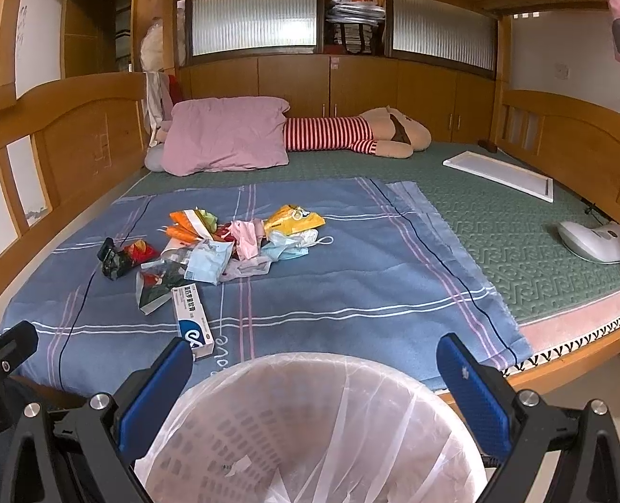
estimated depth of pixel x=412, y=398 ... 8.7 inches.
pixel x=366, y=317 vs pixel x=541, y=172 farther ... Pixel x=541, y=172.
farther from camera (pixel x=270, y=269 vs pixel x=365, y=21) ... Pixel x=365, y=21.
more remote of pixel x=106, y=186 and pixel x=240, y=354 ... Pixel x=106, y=186.
